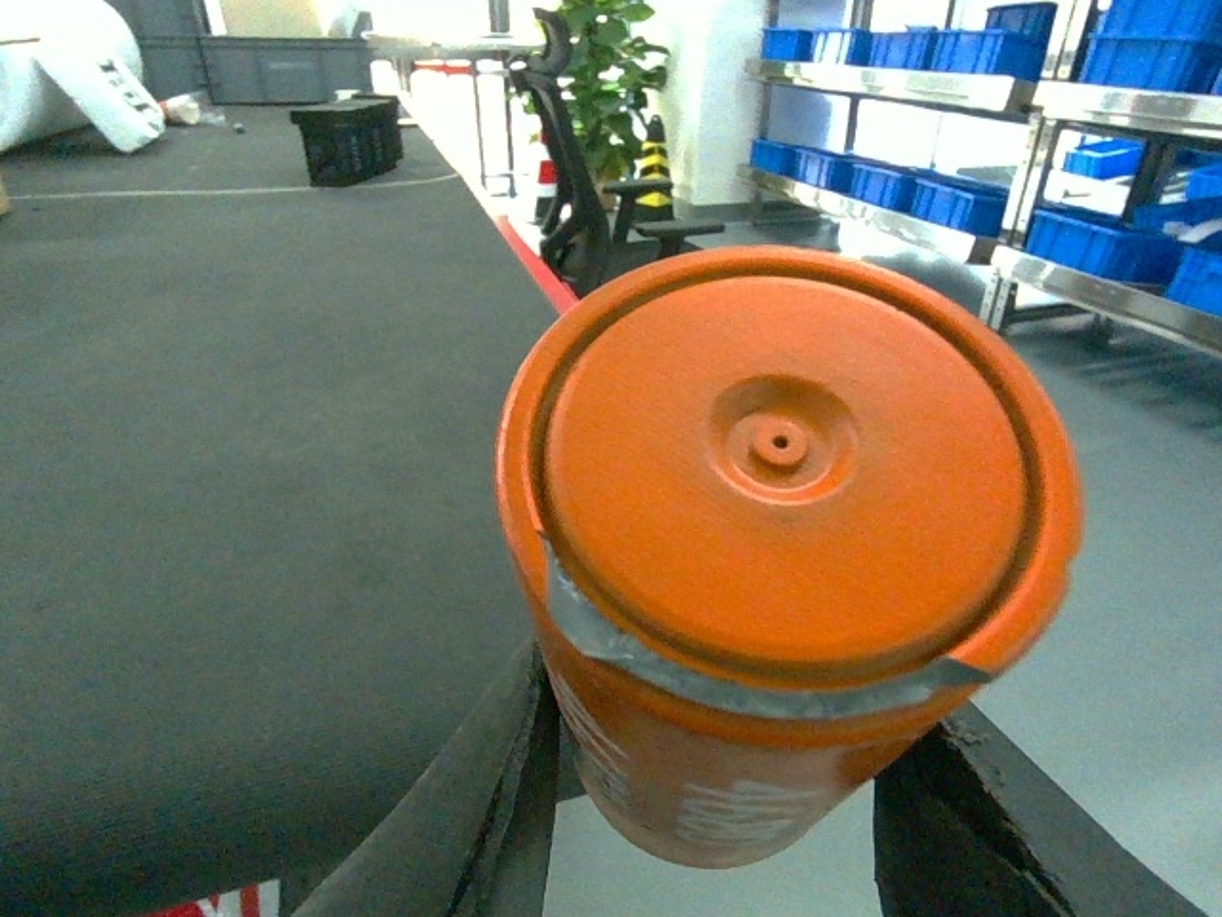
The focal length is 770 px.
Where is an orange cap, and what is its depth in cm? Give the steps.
Location: (804, 478)
Opposite edges: (530, 494), (1065, 440)
Size in the image = √((1065 - 530)² + (494 - 440)²) = 538 px
Actual size ≈ 4.5 cm
Distance from the camera = focal length · actual size / size in the image = 770 · 4.5 / 538 = 6.4 cm
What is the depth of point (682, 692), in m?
0.061
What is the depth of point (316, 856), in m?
0.358
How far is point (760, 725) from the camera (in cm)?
6.0
